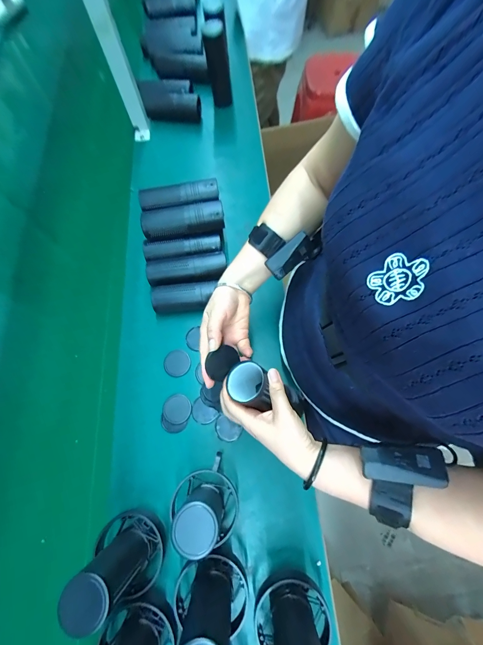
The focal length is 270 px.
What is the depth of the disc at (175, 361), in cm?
53.4
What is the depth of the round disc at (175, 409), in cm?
49.9
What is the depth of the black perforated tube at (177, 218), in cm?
56.1
